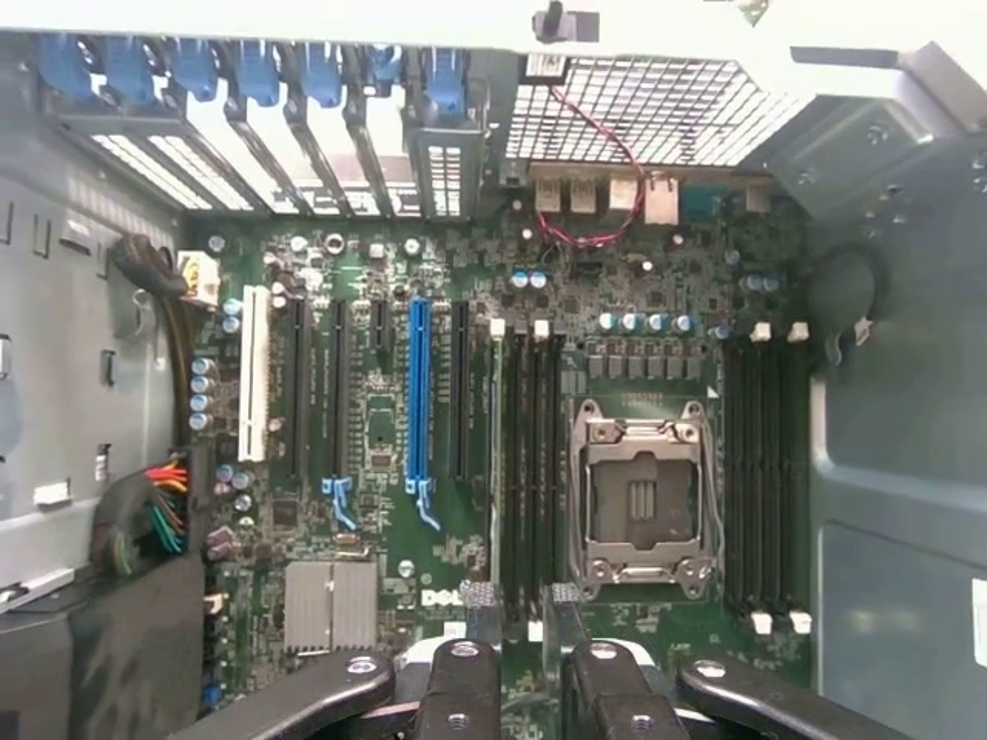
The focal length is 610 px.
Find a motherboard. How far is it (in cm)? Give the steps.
Pixel: (440, 407)
Edges: (218, 462), (750, 436)
Size in pixels = √((750 − 218)² + (462 − 436)²) = 533 px
Physical size ≈ 27.5 cm
Depth = focal length × physical size / size in pixels = 610 × 27.5 / 533 = 31.5 cm
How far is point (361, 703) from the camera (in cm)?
8.9
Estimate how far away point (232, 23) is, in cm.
16.8
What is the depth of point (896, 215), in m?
0.259
